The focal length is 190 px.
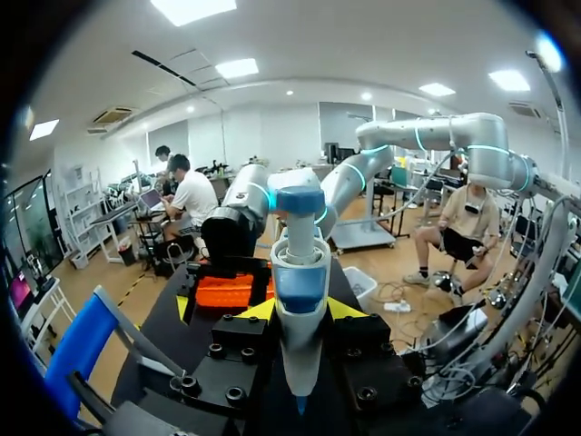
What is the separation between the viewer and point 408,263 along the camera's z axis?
6.186 ft

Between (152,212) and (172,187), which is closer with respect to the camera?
(152,212)

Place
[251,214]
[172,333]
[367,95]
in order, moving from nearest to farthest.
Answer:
[251,214] < [172,333] < [367,95]

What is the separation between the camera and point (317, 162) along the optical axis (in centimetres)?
518.1

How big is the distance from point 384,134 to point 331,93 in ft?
13.997

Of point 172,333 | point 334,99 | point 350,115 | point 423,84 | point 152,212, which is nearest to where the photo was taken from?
point 172,333

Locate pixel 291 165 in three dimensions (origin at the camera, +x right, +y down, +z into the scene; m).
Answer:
(-0.190, -1.661, 5.085)

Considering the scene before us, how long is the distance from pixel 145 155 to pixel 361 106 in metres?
6.954

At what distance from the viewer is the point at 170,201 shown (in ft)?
6.105

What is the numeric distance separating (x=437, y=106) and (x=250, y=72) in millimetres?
4406

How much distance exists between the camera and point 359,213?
3.456m

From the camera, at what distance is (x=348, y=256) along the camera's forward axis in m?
2.140

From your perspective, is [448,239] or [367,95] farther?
[367,95]

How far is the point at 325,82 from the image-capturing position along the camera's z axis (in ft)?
9.473

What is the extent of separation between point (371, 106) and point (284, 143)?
2.916 m

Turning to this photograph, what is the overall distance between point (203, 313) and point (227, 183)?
373.1 cm

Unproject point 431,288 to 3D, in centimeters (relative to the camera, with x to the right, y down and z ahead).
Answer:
(128.2, 59.7, 147.2)

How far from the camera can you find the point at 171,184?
250.5 centimetres

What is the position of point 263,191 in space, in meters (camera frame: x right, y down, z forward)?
(-0.073, -0.074, 0.393)

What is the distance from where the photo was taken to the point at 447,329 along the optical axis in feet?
2.361

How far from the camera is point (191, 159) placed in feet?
15.447

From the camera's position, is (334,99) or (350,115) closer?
(350,115)

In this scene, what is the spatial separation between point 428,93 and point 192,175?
4.761m
